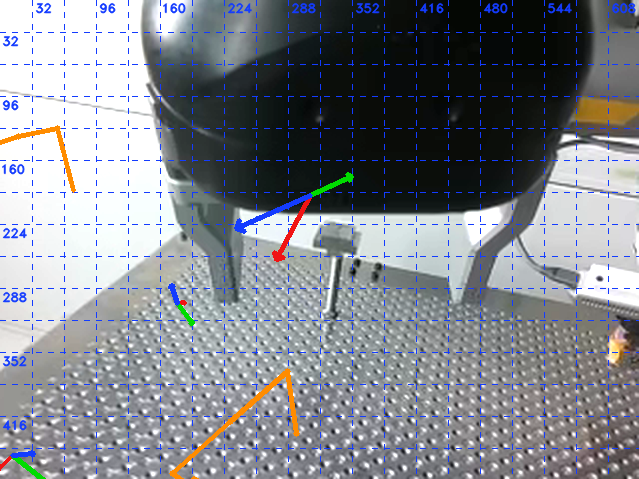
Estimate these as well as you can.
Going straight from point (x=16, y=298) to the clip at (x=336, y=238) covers 55.7in.
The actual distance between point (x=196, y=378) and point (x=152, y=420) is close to 2.6in.
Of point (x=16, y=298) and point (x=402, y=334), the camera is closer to point (x=402, y=334).
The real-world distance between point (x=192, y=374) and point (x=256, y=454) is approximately 4.6in.
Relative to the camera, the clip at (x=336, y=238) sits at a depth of 23.8in.
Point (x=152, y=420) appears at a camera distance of 19.8in.
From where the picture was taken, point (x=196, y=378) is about 22.0in away.
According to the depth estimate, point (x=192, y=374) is 22.2in from the camera.
